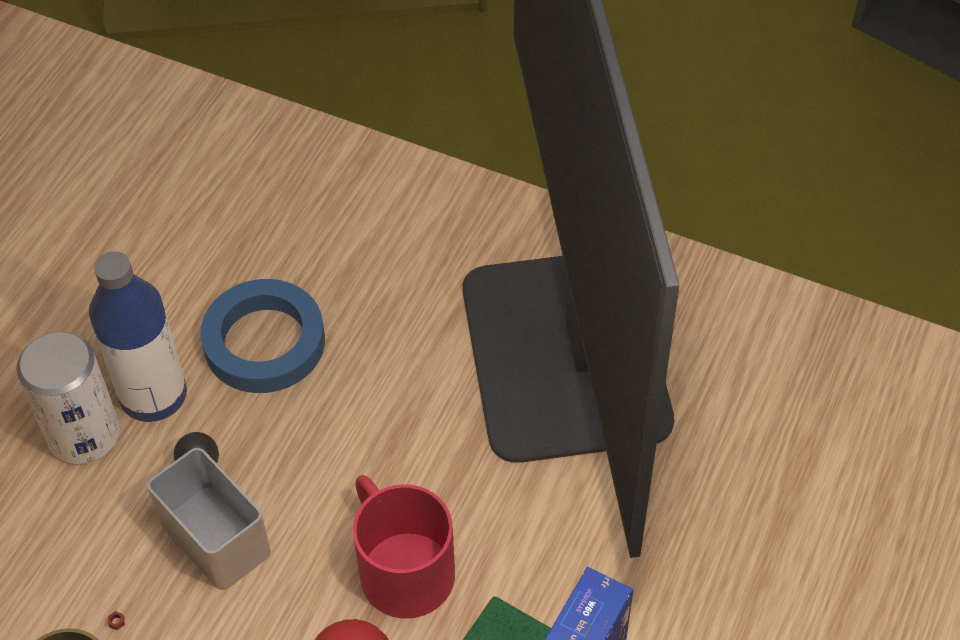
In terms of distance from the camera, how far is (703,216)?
2.610 metres

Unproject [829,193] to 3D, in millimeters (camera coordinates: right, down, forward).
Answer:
(558, -202, 2634)

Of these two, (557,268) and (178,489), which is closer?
(178,489)

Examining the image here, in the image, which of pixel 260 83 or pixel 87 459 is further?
pixel 260 83

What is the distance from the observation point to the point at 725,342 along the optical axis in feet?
5.092

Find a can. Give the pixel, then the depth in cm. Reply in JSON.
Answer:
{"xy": [68, 397], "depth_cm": 139.4}

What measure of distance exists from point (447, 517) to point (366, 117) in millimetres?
1484

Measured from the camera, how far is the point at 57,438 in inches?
56.91

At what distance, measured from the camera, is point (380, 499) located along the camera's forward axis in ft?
4.507

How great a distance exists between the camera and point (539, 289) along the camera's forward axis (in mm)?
1578

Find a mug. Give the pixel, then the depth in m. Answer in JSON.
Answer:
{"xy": [403, 543], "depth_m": 1.429}

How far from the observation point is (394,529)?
4.673 ft

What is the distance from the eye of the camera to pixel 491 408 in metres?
1.501

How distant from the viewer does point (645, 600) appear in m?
1.400

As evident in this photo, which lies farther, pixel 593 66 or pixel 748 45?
pixel 748 45

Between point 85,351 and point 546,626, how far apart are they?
1.491ft

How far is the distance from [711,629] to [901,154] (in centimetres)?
148.4

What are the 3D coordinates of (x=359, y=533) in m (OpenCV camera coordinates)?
(-0.100, 0.177, 1.368)

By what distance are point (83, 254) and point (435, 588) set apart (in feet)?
1.713
